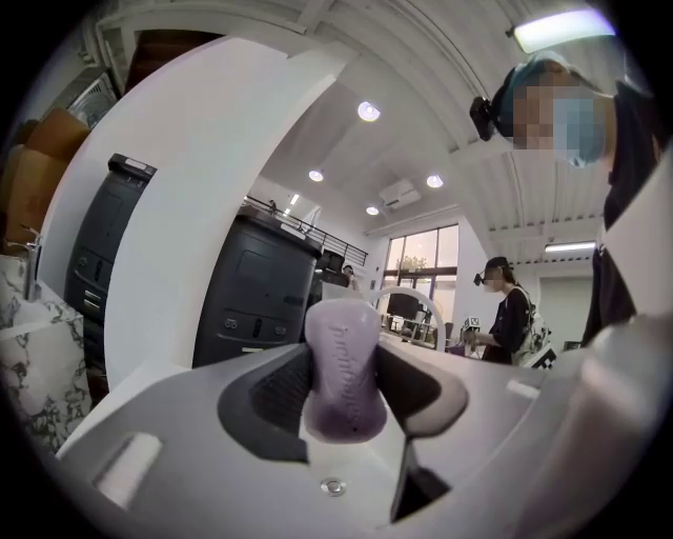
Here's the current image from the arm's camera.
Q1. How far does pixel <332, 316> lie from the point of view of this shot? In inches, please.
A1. Looks like 3.5 inches.

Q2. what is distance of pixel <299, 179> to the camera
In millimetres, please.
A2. Around 5420 millimetres.

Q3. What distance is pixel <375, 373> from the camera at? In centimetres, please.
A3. The camera is 8.7 centimetres from pixel <375, 373>.

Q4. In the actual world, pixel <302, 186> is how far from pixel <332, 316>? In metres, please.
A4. I'd say 6.514 metres.

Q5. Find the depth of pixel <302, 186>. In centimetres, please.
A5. Approximately 563.3 centimetres.

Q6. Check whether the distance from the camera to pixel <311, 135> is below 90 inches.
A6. no

